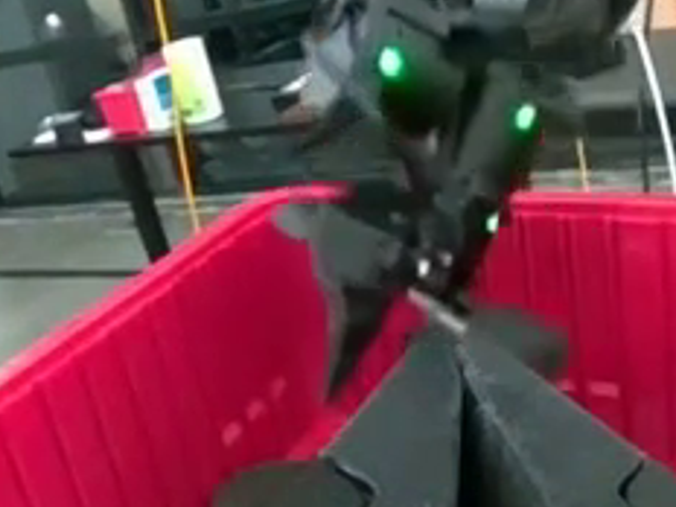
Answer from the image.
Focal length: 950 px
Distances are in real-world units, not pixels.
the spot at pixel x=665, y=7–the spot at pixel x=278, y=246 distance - 89 cm
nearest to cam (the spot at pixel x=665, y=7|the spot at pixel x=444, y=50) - The spot at pixel x=444, y=50
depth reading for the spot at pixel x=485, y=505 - 9 cm
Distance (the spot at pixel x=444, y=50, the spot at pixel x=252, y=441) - 37 cm
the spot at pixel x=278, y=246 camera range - 74 cm
